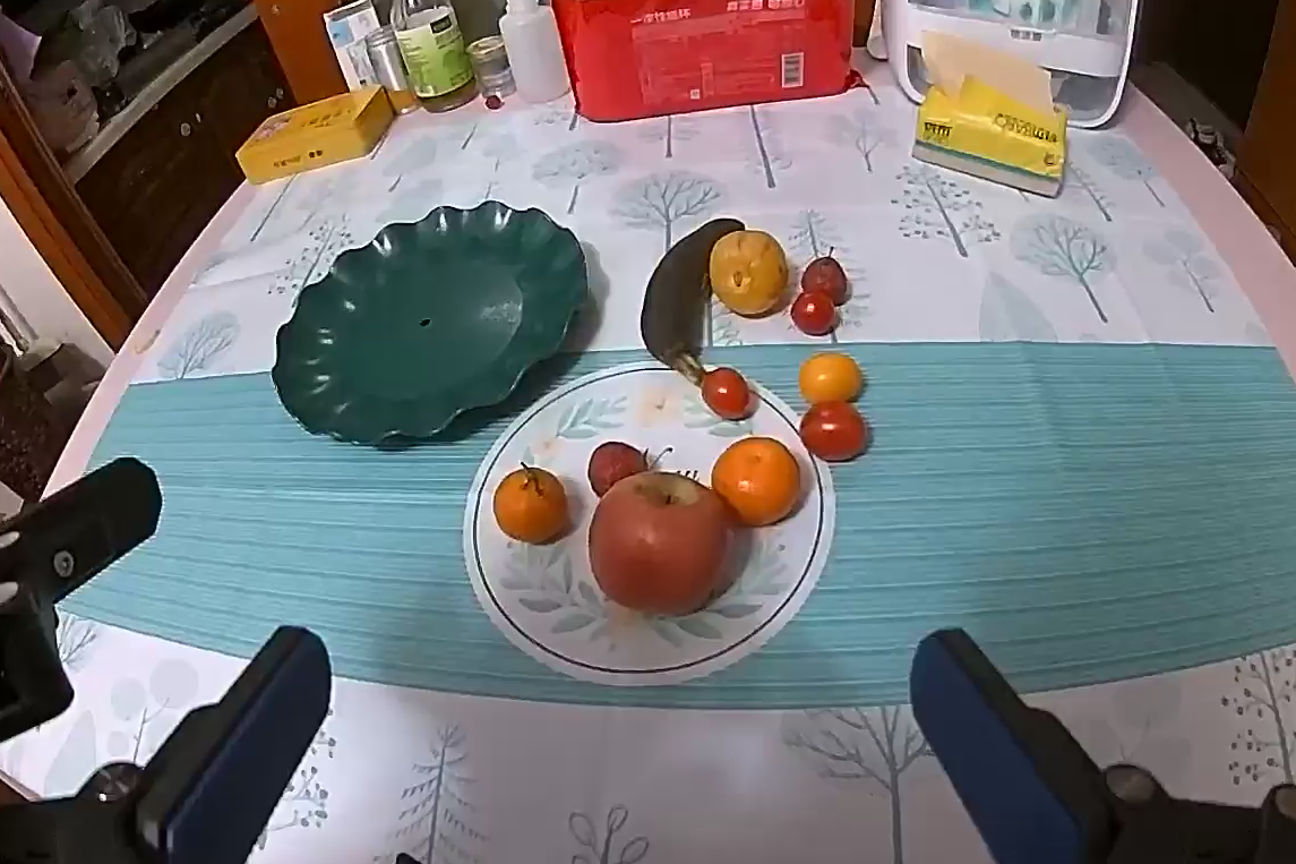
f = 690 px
Can you estimate how wide the apple at <659, 538> actually is?
a) 6.4 cm b) 3.6 cm c) 2.0 cm
a

Out of the dark green plate and the apple at <659, 538>, which is closer in?
a) the dark green plate b) the apple
b

